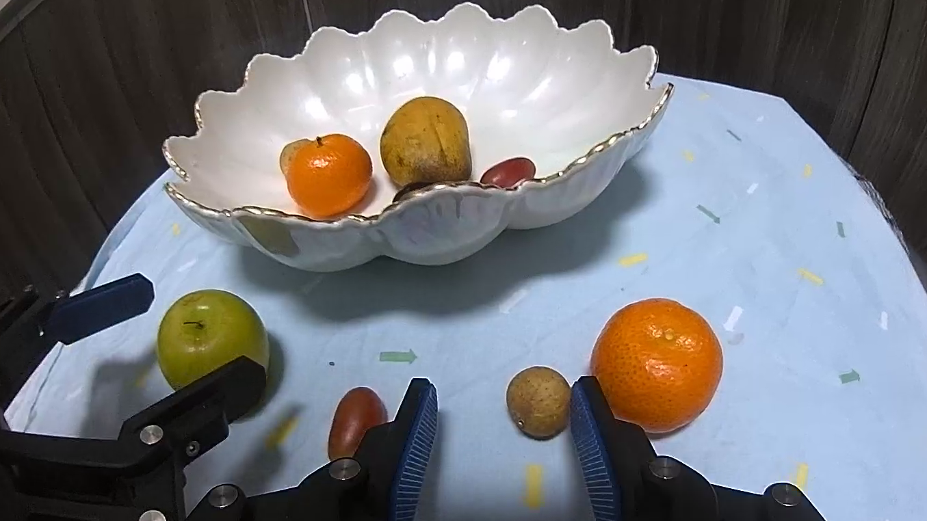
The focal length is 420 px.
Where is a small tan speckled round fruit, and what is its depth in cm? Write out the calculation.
Position in the image: (537, 400)
Opposite edges: (534, 439), (541, 366)
Size in pixels = sqrt((541 - 534)^2 + (439 - 366)^2) = 73 px
Physical size ≈ 2.4 cm
Distance from the camera = focal length * physical size / size in pixels = 420 * 2.4 / 73 = 13.8 cm
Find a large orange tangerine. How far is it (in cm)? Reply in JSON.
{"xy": [659, 364], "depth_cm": 11.7}
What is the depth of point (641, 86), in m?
0.200
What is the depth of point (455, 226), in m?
0.132
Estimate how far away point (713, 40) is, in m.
0.401
